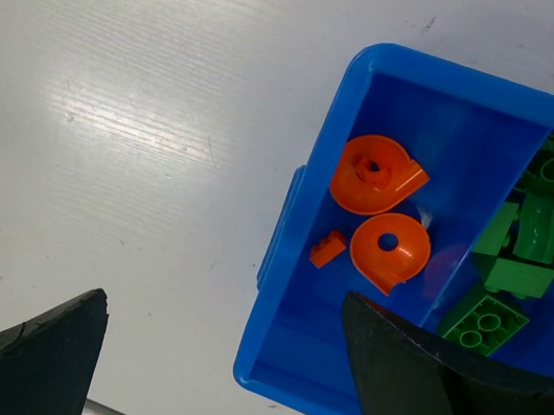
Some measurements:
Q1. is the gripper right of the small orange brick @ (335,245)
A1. No

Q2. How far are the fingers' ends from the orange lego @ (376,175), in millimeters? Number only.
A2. 140

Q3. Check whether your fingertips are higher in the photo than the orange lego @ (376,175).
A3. No

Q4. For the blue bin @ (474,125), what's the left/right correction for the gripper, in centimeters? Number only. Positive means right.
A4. 13.9

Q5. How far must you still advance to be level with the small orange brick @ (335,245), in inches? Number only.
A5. 3.6

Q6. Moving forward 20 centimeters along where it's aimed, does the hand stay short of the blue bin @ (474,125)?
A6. No

